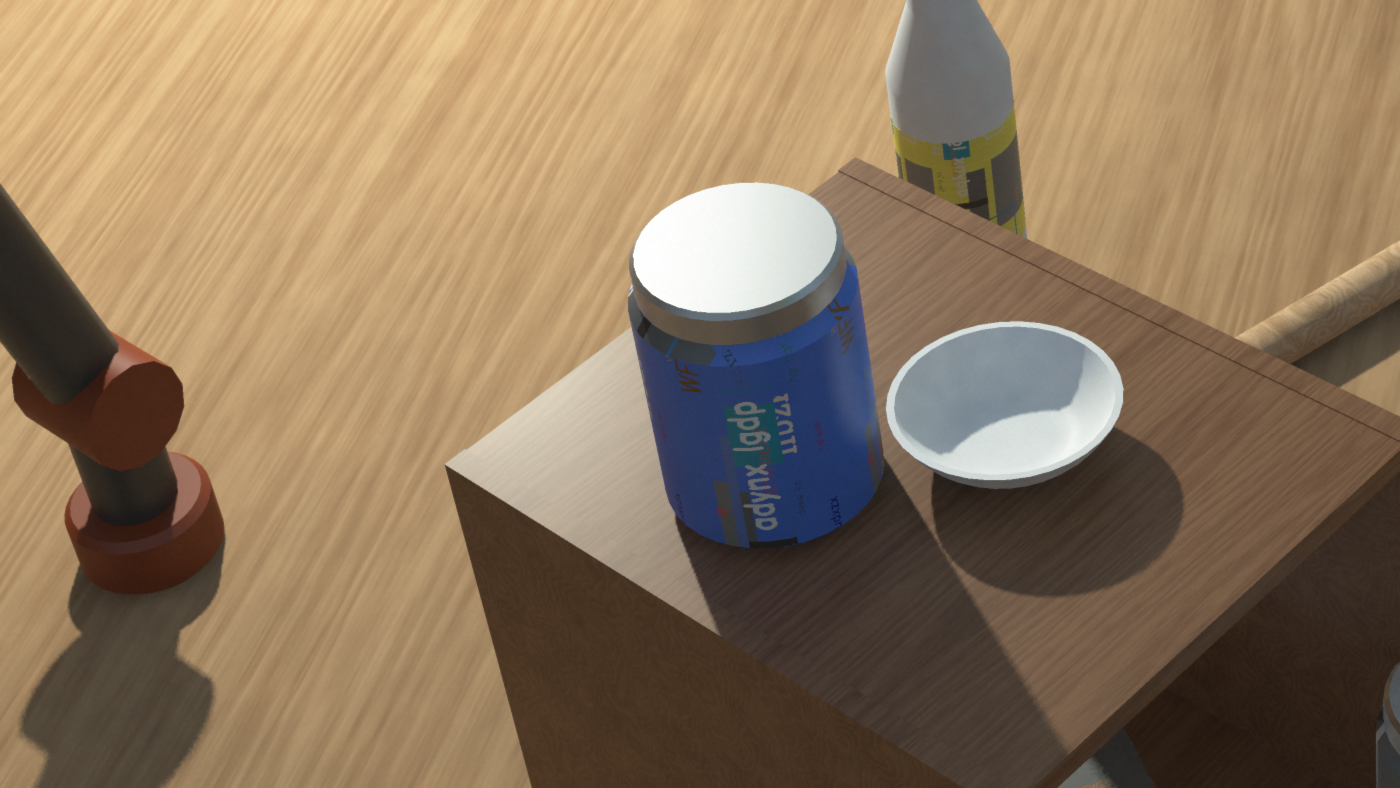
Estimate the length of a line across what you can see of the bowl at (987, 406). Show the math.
Actual size ≈ 8.7 cm
Opposite edges: (888, 421), (1122, 388)
Size in the image = sqrt((1122 - 888)^2 + (421 - 388)^2) = 236 px
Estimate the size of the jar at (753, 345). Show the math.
Actual size ≈ 13.3 cm
Opposite edges: (721, 186), (793, 544)
Size in the image = sqrt((793 - 721)^2 + (544 - 186)^2) = 365 px
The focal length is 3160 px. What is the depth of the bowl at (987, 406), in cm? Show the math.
Distance = focal length * actual size / size in the image = 3160 * 8.7 / 236 = 116.5 cm
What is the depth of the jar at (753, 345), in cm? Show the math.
Distance = focal length * actual size / size in the image = 3160 * 13.3 / 365 = 115.1 cm
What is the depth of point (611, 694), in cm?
123.2
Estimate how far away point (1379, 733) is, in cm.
118.5
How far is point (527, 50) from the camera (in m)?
1.824
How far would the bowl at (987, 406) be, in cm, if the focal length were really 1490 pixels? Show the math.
Distance = focal length * actual size / size in the image = 1490 * 8.7 / 236 = 54.9 cm
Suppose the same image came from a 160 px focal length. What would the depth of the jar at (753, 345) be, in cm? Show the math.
Distance = focal length * actual size / size in the image = 160 * 13.3 / 365 = 5.8 cm
